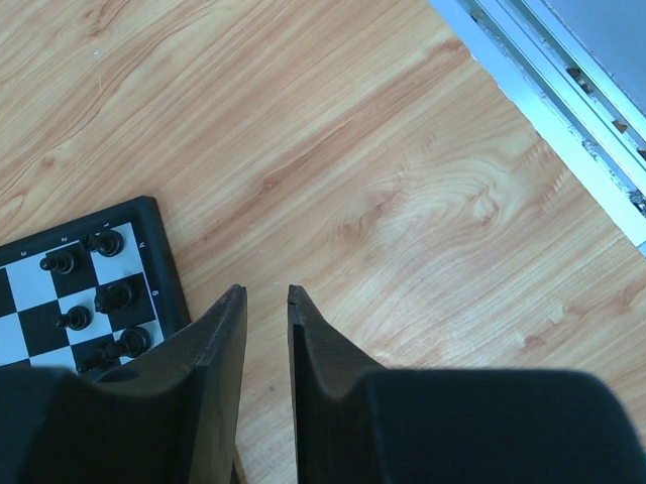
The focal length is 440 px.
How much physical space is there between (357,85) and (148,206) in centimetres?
15.3

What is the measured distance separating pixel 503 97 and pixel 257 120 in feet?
0.49

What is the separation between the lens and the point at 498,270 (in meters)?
0.27

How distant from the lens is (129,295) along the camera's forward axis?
26.0 cm

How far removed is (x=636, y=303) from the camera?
26.4 centimetres

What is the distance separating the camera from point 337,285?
27.4 centimetres

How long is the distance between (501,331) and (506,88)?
147mm

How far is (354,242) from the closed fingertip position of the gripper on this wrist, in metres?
0.13

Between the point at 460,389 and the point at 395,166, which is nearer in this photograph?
the point at 460,389

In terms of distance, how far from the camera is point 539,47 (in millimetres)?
290

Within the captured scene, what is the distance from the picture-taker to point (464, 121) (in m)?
0.27

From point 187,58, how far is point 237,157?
0.08 metres

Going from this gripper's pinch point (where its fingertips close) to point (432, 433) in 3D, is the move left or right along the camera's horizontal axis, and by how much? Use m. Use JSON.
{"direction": "right", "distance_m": 0.027}

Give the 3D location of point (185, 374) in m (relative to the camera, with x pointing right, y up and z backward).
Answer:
(-0.023, -0.022, -0.071)

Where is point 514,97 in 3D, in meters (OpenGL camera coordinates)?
(0.115, 0.088, -0.272)

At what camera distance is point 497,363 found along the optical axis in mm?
268

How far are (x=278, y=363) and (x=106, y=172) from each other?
6.82 inches

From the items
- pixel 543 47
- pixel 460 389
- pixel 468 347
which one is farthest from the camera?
pixel 543 47

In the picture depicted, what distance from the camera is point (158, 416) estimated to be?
48 millimetres

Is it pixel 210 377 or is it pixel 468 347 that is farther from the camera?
pixel 468 347

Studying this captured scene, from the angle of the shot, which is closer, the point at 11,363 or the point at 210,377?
the point at 210,377

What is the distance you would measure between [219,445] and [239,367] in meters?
0.04

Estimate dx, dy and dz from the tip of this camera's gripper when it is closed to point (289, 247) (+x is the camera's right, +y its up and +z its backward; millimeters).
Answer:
(-2, 15, -128)

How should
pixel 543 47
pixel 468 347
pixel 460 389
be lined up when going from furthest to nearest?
pixel 543 47 → pixel 468 347 → pixel 460 389

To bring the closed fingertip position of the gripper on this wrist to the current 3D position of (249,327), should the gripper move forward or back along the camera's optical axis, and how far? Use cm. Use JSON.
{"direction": "forward", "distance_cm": 13.0}

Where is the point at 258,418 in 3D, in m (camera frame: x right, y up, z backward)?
(-0.042, -0.114, -0.277)

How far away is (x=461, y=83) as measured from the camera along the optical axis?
0.886ft
